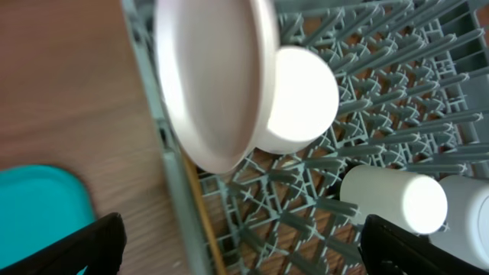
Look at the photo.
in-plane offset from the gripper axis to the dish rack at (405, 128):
Right: 242 mm, down: 71 mm.
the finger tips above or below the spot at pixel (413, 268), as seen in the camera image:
Above.
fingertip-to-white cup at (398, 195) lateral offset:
Right: 153 mm.
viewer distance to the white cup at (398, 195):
242 mm.
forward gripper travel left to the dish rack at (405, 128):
270 mm.
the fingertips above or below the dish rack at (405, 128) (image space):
Below.
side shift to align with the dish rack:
Right: 242 mm.
